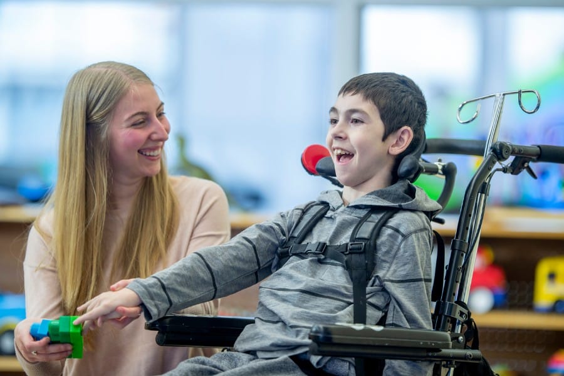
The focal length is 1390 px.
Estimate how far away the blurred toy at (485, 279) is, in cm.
580.1
